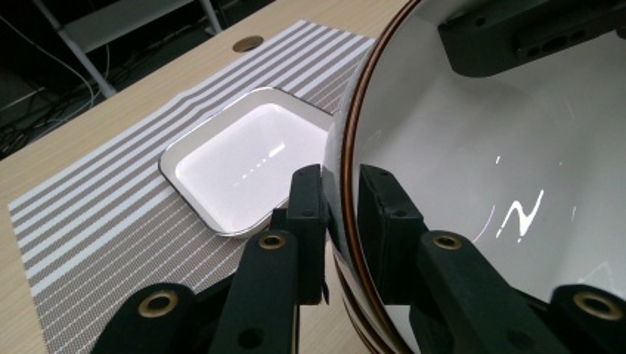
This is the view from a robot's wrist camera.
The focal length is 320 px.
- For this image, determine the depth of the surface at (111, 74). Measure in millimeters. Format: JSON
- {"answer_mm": 1927}
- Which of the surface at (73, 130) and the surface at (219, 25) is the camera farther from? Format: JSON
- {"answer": "surface at (219, 25)"}
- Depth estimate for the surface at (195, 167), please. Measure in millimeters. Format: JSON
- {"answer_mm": 321}
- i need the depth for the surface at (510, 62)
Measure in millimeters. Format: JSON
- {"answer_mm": 89}
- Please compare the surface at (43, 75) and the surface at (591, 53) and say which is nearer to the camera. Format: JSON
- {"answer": "surface at (591, 53)"}
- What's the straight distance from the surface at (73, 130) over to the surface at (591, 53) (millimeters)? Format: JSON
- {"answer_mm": 524}
